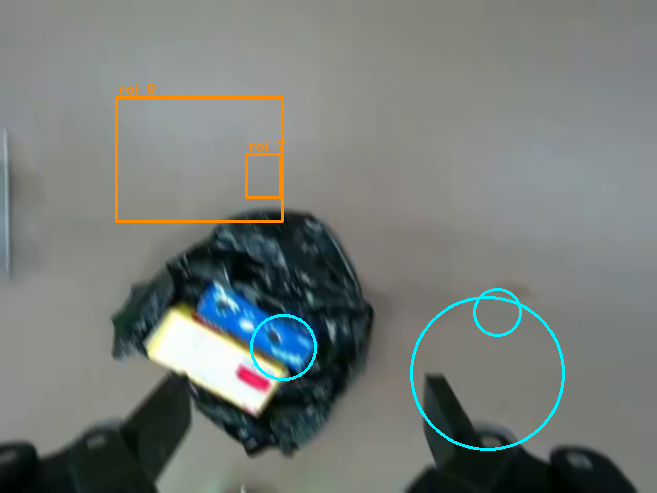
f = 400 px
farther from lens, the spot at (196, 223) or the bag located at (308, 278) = the spot at (196, 223)
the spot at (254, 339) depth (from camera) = 23.2 in
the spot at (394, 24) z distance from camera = 21.9 in
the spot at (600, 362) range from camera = 25.8 in
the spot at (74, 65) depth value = 22.5 in
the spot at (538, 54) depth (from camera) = 22.1 in
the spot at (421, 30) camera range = 21.9 in
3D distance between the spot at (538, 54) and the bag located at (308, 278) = 17.9 in
